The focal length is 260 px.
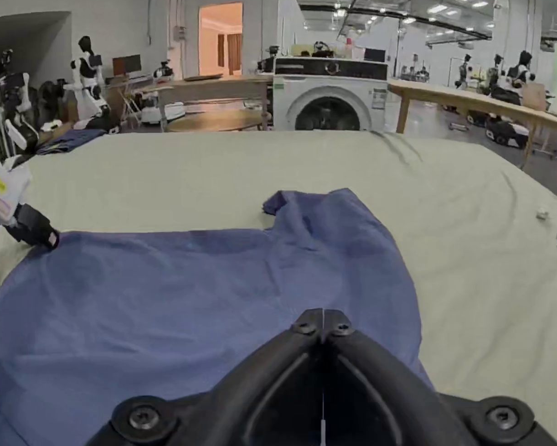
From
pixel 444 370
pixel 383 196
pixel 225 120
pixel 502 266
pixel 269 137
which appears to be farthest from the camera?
pixel 225 120

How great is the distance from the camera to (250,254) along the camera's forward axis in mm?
332

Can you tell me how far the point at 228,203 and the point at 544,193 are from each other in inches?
32.20

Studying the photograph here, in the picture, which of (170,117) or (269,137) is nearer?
(269,137)

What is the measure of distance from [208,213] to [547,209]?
0.751 m

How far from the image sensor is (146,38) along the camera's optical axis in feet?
14.807

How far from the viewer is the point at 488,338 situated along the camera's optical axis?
20.1 cm

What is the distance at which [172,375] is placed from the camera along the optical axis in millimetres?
207

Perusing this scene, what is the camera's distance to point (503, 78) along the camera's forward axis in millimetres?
2804

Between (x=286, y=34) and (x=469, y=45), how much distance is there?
5.219 m

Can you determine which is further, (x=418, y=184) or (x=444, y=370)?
(x=418, y=184)

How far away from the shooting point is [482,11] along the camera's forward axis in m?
4.058

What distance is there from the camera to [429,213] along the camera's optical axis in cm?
40.6

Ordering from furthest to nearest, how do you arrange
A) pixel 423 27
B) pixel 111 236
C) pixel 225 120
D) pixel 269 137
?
pixel 423 27
pixel 225 120
pixel 269 137
pixel 111 236

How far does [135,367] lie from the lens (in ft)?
0.683

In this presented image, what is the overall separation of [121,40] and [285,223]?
6.218 meters

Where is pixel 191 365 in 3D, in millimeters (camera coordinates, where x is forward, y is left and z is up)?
(216, 86, -134)

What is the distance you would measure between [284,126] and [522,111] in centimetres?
142.5

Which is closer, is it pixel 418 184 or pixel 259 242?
pixel 259 242

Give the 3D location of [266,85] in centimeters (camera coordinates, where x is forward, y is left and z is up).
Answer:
(137.2, 9.3, 79.3)

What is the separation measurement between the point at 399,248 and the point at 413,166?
34.4 centimetres

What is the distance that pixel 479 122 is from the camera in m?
3.600

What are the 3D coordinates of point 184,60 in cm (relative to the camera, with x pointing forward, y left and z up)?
(537.5, 248.7, 388.2)
